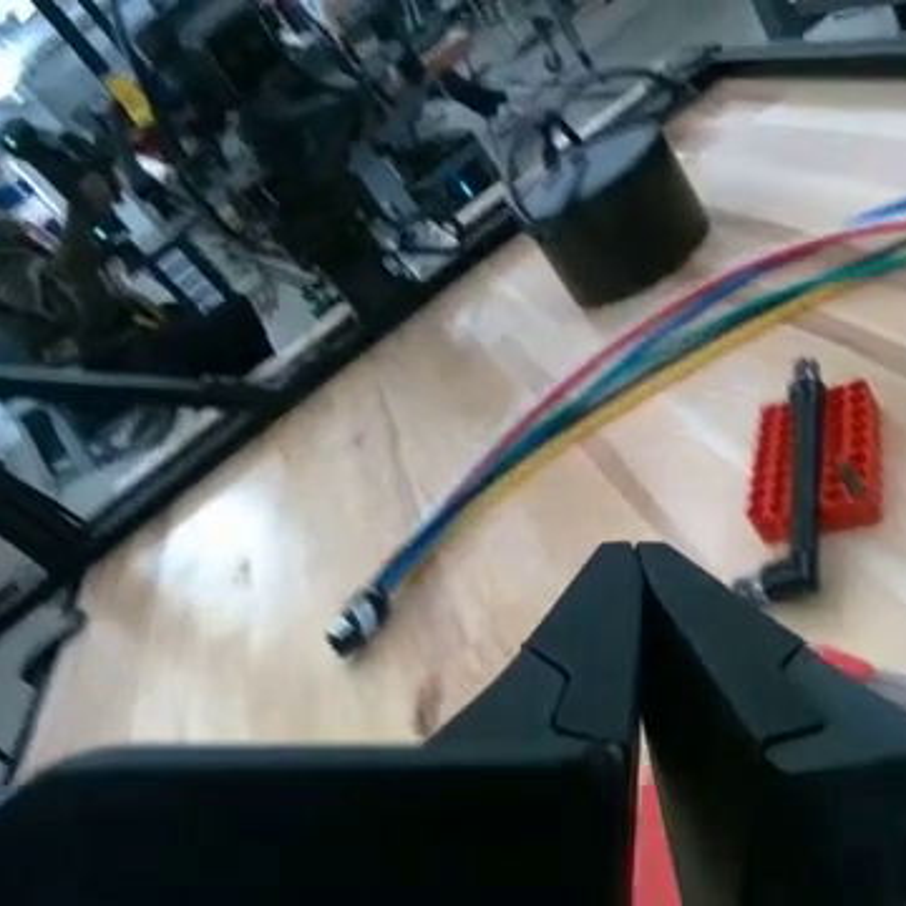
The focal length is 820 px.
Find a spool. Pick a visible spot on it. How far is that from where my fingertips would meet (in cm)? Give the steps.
Where the fingertips would meet: pixel (637, 587), depth ~ 10.9 cm
Spool: pixel (615, 215), depth ~ 48.4 cm
Forward = object depth - fingertip depth = 48.4 - 10.9 = 37.5 cm
Right of the fingertips ~ 2.3 cm
Down from the fingertips ~ -15.6 cm
Distance = sqrt(forward**2 + right**2 + down**2) = sqrt(37.5**2 + 2.3**2 + (-15.6)**2) = 40.7 cm
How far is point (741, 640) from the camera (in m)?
0.078
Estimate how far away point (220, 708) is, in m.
0.438
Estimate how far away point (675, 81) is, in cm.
73.1
